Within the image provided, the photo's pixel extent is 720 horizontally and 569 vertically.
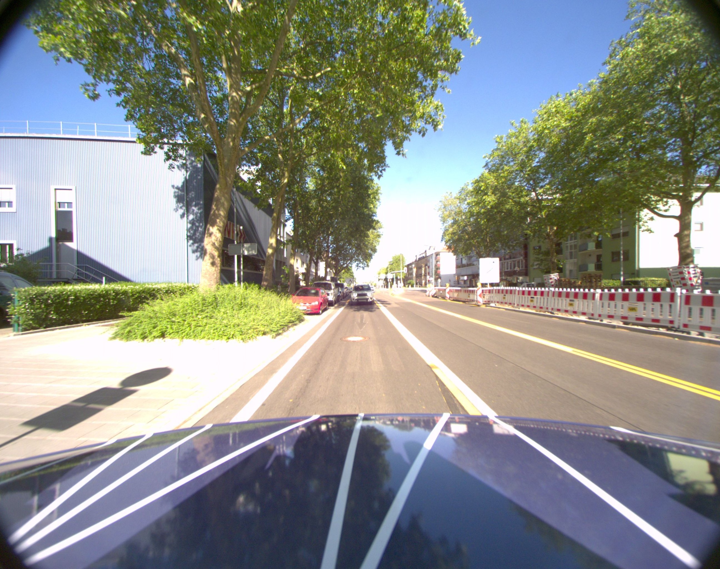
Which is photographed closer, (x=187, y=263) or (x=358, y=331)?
(x=358, y=331)

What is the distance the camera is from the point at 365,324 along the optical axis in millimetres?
10757

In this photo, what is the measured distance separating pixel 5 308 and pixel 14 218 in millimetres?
18058

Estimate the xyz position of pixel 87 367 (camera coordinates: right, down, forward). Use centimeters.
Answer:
(-528, 155, 487)

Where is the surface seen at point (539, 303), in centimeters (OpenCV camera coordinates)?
(799, 73, 1133)

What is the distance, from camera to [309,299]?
13613mm

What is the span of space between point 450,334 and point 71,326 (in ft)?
40.1

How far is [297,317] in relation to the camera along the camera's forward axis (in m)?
9.73

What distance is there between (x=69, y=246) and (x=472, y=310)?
28666 mm

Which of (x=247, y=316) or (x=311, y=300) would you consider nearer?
(x=247, y=316)

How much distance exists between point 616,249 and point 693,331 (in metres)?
33.9

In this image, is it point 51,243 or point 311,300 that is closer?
point 311,300

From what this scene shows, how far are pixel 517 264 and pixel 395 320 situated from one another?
4823 centimetres

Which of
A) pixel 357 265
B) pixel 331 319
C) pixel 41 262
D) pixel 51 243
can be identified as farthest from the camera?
pixel 357 265

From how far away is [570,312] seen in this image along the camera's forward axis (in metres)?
9.64

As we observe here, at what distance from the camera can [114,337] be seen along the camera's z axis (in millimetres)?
7343

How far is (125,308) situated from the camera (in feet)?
32.2

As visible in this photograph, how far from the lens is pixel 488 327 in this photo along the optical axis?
922cm

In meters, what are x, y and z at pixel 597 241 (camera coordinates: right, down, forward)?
(31.70, -6.23, 33.96)

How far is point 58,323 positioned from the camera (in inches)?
304

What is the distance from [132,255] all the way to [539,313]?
2660 cm

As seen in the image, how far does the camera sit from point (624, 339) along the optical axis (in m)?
6.82

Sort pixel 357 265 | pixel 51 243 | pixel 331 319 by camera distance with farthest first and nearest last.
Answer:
pixel 357 265 → pixel 51 243 → pixel 331 319
